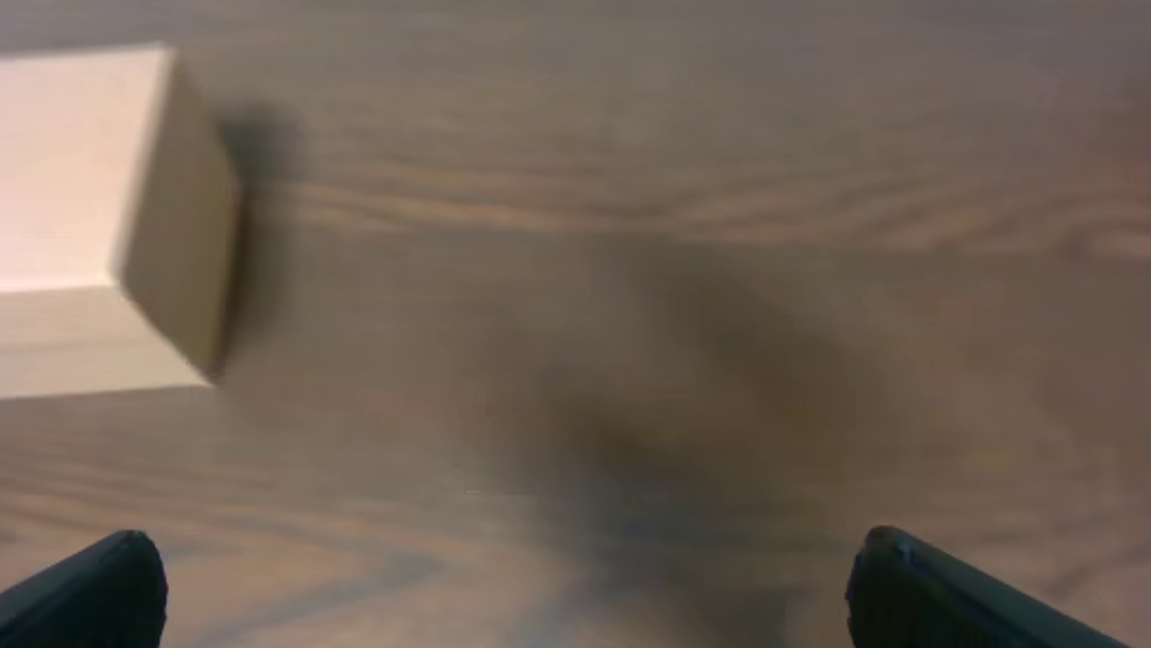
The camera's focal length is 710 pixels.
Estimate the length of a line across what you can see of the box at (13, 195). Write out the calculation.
True size ≈ 15.8 cm
Opposite edges: (4, 59), (28, 395)
Size in pixels = √((28 − 4)² + (395 − 59)²) = 337 px
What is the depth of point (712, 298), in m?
0.371
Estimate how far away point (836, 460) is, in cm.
32.7
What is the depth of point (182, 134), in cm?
33.2
